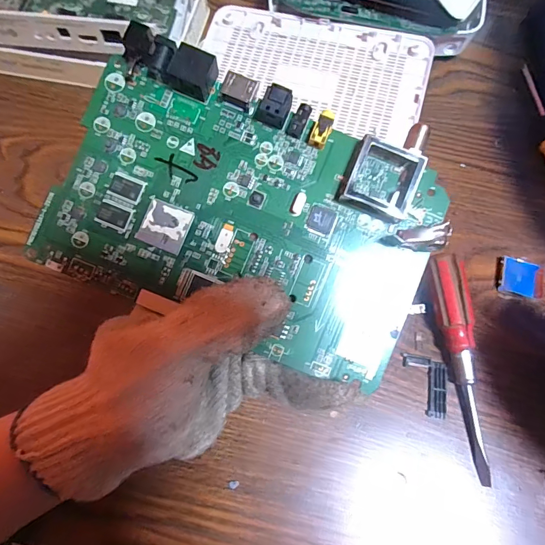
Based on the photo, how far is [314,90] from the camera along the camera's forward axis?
0.950 ft

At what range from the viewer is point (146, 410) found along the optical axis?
0.15 meters

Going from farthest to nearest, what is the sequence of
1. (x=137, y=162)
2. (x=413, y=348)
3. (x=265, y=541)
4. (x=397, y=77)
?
1. (x=397, y=77)
2. (x=413, y=348)
3. (x=265, y=541)
4. (x=137, y=162)

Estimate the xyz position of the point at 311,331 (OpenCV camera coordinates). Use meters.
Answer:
(0.017, 0.026, 0.167)

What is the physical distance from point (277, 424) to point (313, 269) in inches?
4.93

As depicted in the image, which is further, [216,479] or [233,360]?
[216,479]

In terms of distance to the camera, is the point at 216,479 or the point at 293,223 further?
the point at 216,479

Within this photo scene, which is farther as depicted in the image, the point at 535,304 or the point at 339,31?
the point at 339,31

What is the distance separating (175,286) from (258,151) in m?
0.07

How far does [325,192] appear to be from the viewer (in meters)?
0.17

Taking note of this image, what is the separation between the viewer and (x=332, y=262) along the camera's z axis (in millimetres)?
169

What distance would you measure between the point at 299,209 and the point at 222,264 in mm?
42

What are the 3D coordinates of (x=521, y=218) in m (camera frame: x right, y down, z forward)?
(0.191, -0.041, 0.293)

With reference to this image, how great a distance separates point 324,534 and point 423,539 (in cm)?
5.8

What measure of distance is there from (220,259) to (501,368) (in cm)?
22.4

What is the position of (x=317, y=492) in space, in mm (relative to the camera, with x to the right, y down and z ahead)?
(27, 132, 229)

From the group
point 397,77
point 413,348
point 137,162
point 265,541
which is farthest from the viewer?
point 397,77

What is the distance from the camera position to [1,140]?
1.029 ft

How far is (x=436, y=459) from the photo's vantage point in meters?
0.24

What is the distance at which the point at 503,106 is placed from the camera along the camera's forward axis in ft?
1.05

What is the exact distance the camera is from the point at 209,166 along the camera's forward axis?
6.66 inches

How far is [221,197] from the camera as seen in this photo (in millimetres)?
169

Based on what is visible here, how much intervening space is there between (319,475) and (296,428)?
0.097 feet
